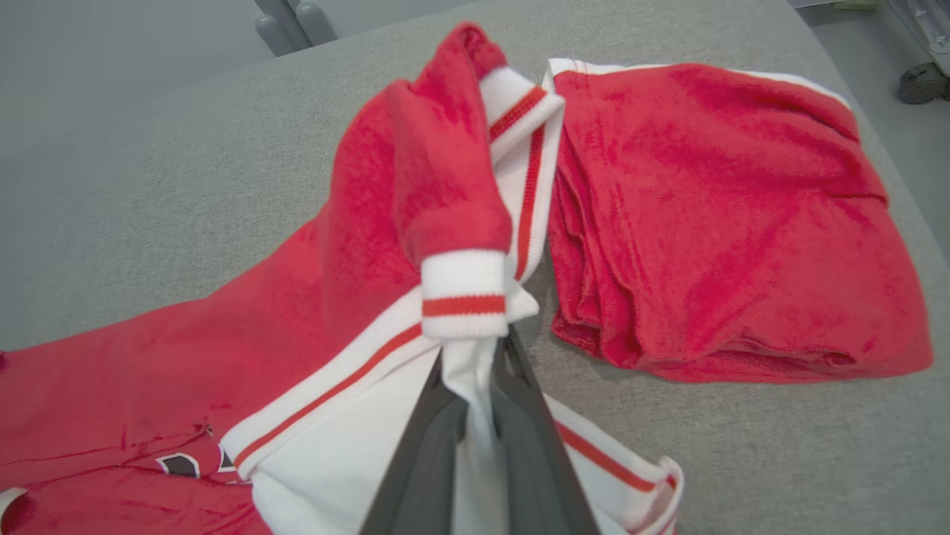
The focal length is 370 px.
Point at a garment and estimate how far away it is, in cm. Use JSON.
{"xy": [737, 276], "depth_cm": 13.4}
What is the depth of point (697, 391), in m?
0.156
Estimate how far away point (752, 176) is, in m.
0.147
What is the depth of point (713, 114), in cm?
15.4
